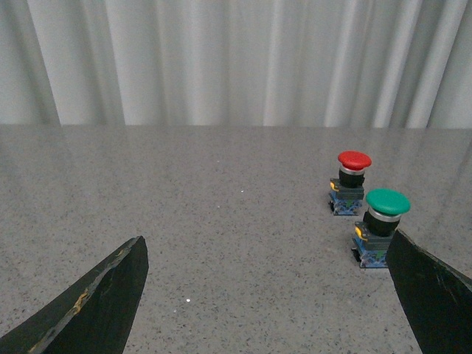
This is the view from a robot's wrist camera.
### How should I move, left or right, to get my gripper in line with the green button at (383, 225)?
right

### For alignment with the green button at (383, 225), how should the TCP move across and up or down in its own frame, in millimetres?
right by 128 and down by 102

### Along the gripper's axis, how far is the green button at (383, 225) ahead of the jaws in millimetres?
137

